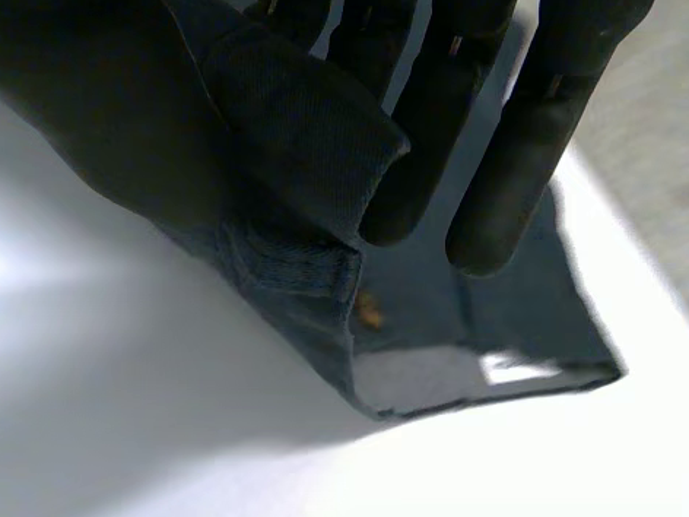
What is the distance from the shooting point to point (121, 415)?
180 millimetres

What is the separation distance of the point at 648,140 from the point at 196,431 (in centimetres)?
60.2

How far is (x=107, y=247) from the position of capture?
21.0 centimetres

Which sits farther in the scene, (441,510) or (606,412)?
(606,412)

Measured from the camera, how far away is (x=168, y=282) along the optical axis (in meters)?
0.218

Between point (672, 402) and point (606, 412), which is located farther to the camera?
point (672, 402)

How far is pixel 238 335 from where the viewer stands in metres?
0.226

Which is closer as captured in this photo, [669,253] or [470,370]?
[470,370]

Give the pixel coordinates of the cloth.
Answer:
[295, 132]

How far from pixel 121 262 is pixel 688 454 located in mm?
449

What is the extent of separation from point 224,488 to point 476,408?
157 millimetres

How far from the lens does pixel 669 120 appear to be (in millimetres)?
616

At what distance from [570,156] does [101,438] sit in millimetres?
631

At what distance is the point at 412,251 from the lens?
13.44 inches

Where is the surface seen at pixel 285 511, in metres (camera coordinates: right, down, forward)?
(-0.021, 0.088, 0.199)

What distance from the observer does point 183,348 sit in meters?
0.207

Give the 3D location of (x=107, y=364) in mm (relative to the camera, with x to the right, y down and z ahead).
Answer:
(-79, 35, 186)

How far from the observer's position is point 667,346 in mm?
569
